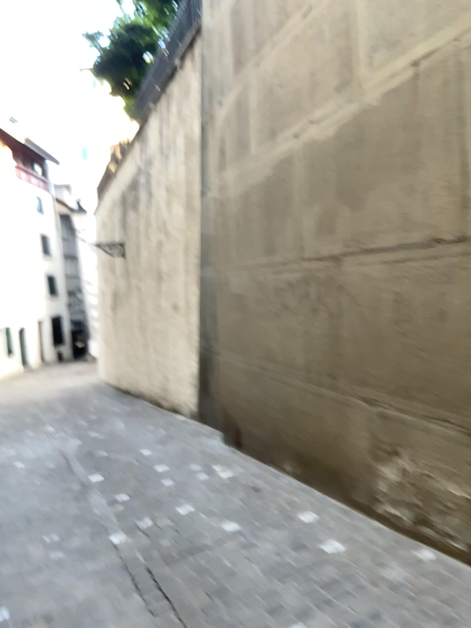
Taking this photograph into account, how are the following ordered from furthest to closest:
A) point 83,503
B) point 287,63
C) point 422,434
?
point 83,503 → point 287,63 → point 422,434

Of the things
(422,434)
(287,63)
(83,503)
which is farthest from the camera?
(83,503)

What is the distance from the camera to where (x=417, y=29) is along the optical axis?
2688 millimetres

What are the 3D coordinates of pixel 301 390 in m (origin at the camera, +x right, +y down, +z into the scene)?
(0.55, 0.67, 4.27)

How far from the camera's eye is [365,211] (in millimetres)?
3240

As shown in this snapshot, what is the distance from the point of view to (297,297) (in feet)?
13.9

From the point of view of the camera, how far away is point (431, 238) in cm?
270

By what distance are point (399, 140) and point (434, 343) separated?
1.12 metres

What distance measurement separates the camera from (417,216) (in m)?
2.79

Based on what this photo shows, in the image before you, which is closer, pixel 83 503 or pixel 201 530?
pixel 201 530

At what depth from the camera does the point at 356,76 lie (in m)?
3.24

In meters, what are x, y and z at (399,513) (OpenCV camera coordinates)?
(0.98, 1.22, 3.12)

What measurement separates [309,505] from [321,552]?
0.76 meters

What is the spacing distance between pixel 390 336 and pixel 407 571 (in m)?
1.24

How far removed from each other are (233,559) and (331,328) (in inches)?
65.1

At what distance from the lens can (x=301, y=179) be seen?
4.01 metres

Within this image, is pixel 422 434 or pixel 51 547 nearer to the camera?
pixel 422 434

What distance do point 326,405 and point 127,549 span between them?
5.53 feet

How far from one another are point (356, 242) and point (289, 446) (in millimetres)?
2032

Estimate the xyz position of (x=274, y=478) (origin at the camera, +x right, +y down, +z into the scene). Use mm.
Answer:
(343, 1456, 4465)

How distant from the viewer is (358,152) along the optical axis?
3260 millimetres

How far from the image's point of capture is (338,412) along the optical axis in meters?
3.73
